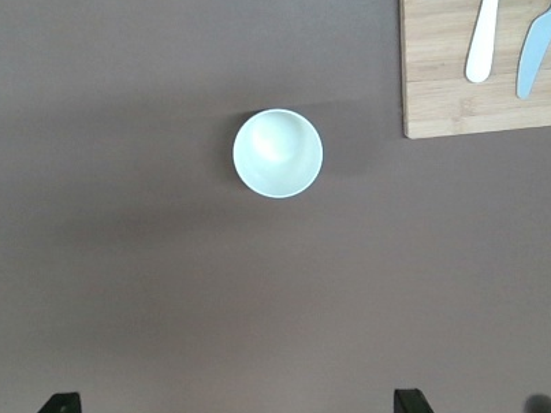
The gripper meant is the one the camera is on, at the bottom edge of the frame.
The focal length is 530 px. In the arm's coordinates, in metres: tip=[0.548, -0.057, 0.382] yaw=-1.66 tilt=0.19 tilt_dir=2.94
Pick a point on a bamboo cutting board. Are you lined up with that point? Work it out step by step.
Bamboo cutting board: pixel (434, 81)
Where the gripper would land: (264, 155)
Error right in the picture ≈ 0.161 m
Error up in the picture ≈ 0.068 m
Picture right, in the arm's axes = (cos(yaw), sin(yaw)) = (cos(-1.66), sin(-1.66)) = (-0.089, -0.996)
Picture up, in the arm's axes = (-sin(yaw), cos(yaw)) = (0.996, -0.089)
Move = error right × picture right + error up × picture up = 0.161 × (-0.089, -0.996) + 0.068 × (0.996, -0.089) = (0.053, -0.166) m
New position = tip + move = (0.548, -0.057) + (0.053, -0.166) = (0.601, -0.223) m
Length of the move = √(0.053² + (-0.166)²) = 0.174 m
Lined up (within 0.02 m)? 0.174 ≥ 0.02, so no
